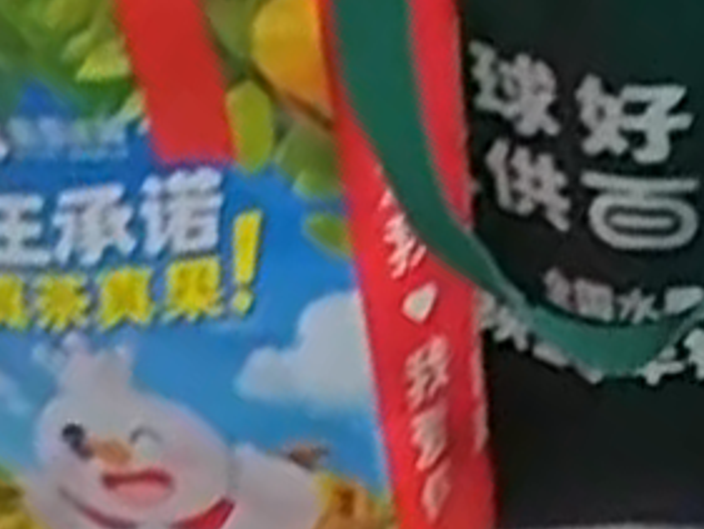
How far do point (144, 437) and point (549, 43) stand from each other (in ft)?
0.62

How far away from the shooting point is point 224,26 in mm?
504

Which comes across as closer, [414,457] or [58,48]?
[58,48]

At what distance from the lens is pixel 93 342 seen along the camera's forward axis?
1.881 ft

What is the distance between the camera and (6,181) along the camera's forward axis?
550mm

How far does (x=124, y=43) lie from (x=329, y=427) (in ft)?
0.46

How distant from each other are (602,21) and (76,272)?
18.2 centimetres

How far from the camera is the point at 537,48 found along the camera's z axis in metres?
0.55

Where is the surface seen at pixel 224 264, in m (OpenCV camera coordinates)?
(-0.039, 0.000, 0.544)

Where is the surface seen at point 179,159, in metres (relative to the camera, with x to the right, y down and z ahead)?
(-0.051, -0.031, 0.529)

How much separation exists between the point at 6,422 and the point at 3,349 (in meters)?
0.03

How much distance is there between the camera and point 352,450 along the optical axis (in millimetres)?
570

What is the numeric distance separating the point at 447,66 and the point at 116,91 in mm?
105

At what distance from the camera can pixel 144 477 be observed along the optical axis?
1.981ft

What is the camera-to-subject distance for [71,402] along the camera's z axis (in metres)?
0.60

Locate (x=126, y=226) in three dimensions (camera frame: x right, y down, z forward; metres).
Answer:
(-0.069, -0.012, 0.546)

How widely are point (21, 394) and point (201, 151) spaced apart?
0.420 feet

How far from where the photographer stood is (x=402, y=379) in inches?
22.17

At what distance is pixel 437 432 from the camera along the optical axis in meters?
0.58

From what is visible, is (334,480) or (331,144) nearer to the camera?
(331,144)

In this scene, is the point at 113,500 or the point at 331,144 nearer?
the point at 331,144
